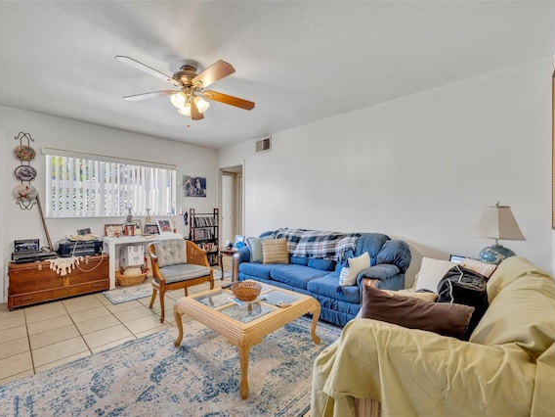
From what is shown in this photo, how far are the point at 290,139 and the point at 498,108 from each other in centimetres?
267

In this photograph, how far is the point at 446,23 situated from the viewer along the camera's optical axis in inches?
76.0

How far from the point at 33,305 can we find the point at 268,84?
3951 mm

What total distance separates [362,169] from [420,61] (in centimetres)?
143

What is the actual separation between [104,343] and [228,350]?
3.85 ft

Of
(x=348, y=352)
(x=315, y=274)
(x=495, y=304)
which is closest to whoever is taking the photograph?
(x=348, y=352)

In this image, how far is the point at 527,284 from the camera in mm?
1227

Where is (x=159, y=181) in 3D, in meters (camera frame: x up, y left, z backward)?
(0.51, 2.26, -4.85)

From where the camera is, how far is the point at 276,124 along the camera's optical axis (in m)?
4.19

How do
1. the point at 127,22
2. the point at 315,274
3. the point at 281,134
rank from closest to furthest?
the point at 127,22, the point at 315,274, the point at 281,134

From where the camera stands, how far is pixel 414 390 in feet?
2.65

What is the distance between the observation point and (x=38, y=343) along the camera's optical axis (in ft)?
7.51

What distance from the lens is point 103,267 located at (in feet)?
12.2

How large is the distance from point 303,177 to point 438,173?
1.89m

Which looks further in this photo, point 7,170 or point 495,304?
point 7,170

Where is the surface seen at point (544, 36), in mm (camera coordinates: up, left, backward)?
(1361, -2114, -2121)

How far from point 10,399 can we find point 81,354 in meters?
0.52

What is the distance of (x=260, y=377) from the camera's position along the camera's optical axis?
1863 millimetres

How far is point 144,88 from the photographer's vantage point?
2809 millimetres

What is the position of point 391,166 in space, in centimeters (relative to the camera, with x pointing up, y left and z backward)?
(53, -144, -333)

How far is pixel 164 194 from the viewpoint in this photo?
490 centimetres

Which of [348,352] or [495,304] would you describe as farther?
[495,304]

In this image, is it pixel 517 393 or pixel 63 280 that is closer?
pixel 517 393
